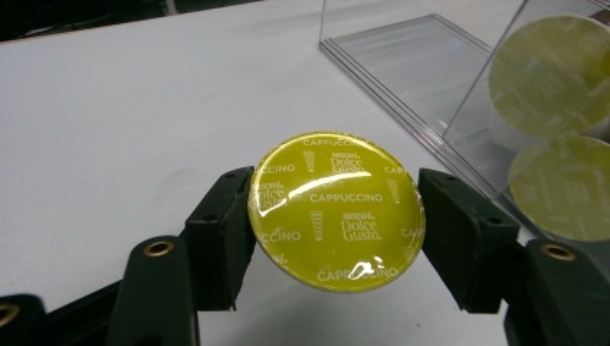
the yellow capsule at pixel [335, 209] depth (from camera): 91mm
